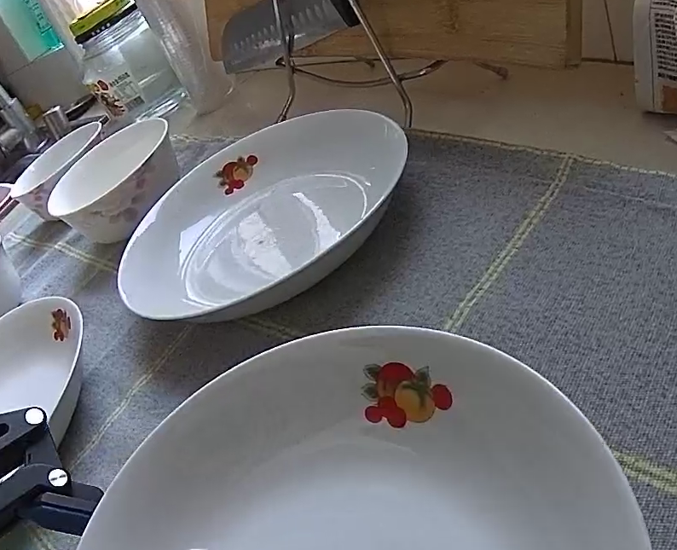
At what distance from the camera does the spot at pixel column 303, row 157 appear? 41.3 centimeters
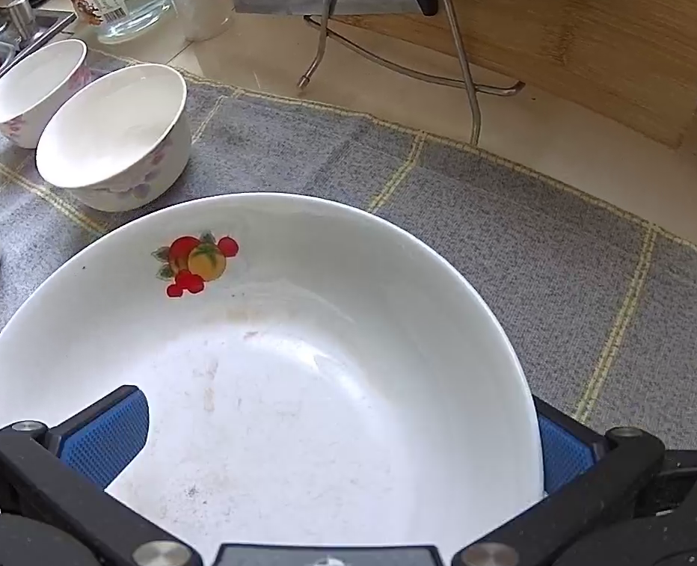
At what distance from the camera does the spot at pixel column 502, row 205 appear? 28.8 centimeters
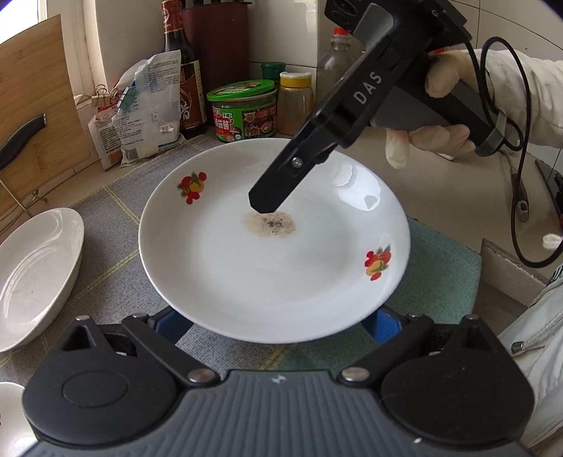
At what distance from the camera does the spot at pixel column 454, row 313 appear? 16.4 centimeters
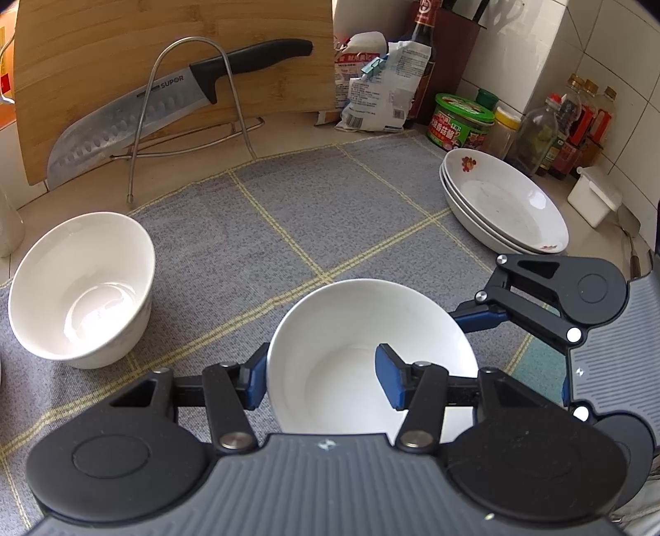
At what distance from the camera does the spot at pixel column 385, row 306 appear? 17.3 centimeters
